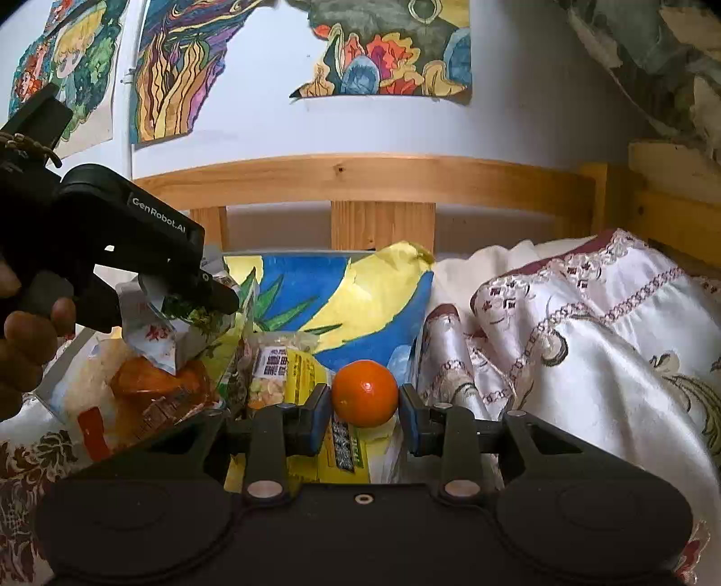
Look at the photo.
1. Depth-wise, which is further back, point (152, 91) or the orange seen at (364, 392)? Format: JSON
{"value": "point (152, 91)"}
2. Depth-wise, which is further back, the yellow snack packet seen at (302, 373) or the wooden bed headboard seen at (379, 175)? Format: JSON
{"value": "wooden bed headboard"}
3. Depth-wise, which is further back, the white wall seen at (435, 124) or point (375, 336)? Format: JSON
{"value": "white wall seen at (435, 124)"}
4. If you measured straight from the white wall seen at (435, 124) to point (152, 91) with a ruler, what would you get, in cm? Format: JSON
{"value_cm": 43.8}
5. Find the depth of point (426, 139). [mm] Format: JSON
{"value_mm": 384}
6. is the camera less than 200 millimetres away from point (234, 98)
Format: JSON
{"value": false}
